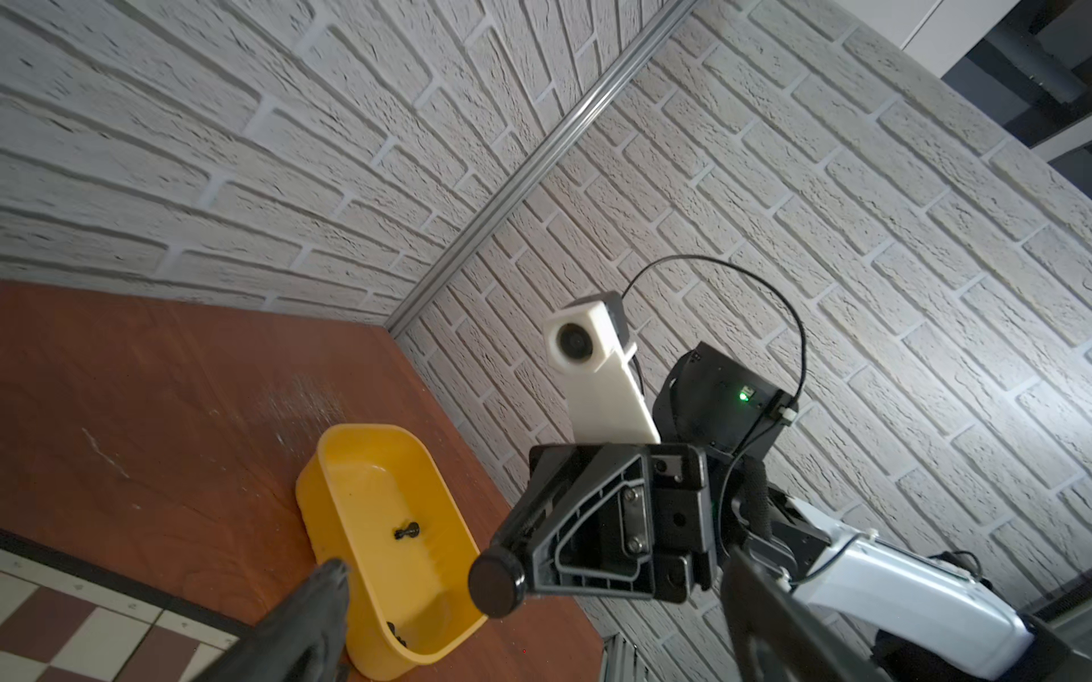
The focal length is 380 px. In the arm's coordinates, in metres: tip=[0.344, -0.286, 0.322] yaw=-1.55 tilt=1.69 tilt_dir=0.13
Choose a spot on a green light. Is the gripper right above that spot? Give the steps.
Green light: at (744, 395)
Where the gripper would land: below the image
Error right in the image ≈ 0.109 m
Error up in the image ≈ 0.145 m
Image right, in the arm's axes = (cos(yaw), sin(yaw)) = (cos(-1.55), sin(-1.55)) = (0.021, -1.000)
Image up, in the arm's axes = (-sin(yaw), cos(yaw)) = (1.000, 0.021)
Move = error right * image right + error up * image up = 0.109 * (0.021, -1.000) + 0.145 * (1.000, 0.021) = (0.147, -0.106) m
Target = tip + move = (0.344, -0.286) + (0.147, -0.106) = (0.491, -0.392) m
Length of the move = sqrt(0.147^2 + (-0.106)^2) = 0.181 m
Lined up (within 0.02 m)? 0.181 >= 0.02, so no
